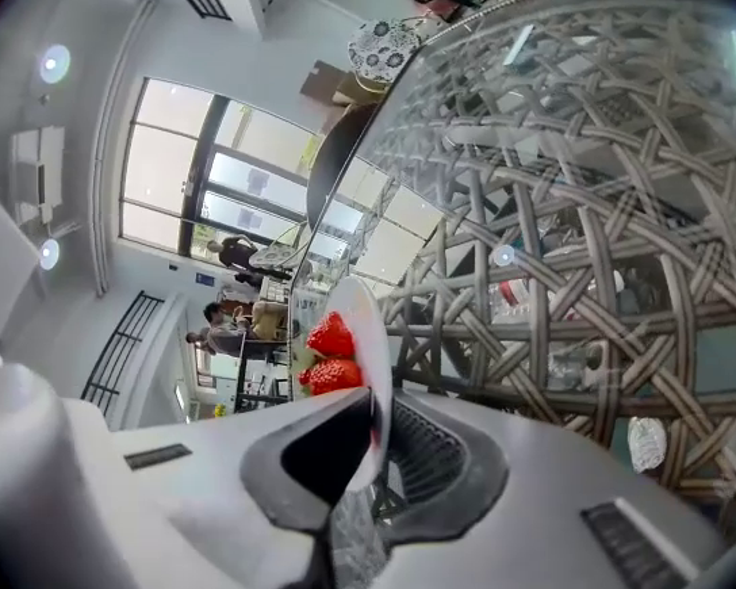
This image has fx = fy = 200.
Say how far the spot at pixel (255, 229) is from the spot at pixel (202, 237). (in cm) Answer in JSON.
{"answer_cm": 106.3}
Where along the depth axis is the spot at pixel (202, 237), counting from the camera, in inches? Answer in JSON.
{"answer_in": 126.1}
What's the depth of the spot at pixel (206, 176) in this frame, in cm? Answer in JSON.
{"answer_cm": 263.0}
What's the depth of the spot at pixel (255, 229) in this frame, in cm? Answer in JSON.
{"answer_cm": 345.7}
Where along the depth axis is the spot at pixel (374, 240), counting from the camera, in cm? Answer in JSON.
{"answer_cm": 19.7}
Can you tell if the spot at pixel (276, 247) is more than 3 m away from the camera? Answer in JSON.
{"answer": false}
